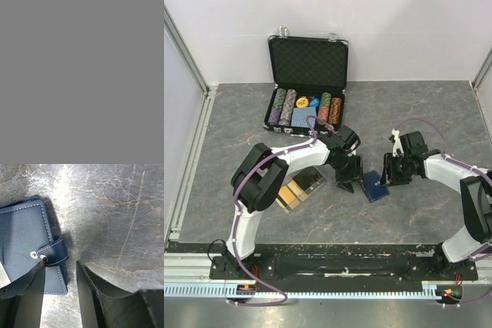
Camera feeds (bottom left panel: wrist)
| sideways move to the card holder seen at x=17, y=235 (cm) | 4.5 to the left |
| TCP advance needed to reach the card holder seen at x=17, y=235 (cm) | 2.4 |
